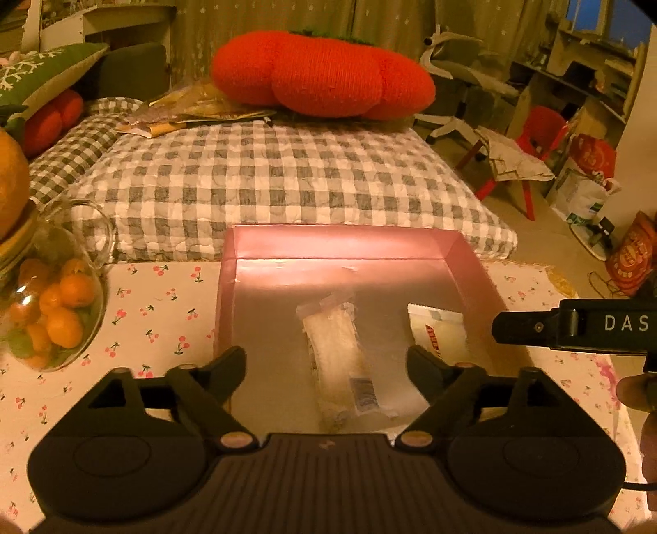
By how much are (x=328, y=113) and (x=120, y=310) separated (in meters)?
0.344

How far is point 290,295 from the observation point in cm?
28.9

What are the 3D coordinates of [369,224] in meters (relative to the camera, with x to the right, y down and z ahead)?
(0.048, -0.059, 0.324)

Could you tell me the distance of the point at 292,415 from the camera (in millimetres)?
213

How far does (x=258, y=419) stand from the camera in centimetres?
20.7

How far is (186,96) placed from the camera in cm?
36.5

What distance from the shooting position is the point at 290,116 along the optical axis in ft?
1.363

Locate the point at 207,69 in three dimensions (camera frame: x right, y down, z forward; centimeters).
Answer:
(-71.5, -127.1, 143.0)

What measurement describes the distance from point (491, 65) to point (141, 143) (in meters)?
2.193

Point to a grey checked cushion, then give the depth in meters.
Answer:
[279, 189], 0.305 meters

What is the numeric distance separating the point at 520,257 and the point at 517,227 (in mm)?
211

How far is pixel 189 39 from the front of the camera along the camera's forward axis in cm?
125.7

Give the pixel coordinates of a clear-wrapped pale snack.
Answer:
[339, 355]

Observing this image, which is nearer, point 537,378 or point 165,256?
point 537,378

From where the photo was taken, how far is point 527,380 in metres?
0.076

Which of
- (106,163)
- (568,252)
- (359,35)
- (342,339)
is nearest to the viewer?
(342,339)

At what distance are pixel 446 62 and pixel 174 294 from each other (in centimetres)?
174.2

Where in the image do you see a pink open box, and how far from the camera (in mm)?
[341,242], 316 mm

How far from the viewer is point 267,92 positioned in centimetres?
34.4

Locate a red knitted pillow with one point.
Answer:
[325, 74]

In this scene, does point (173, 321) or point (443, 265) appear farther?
point (443, 265)
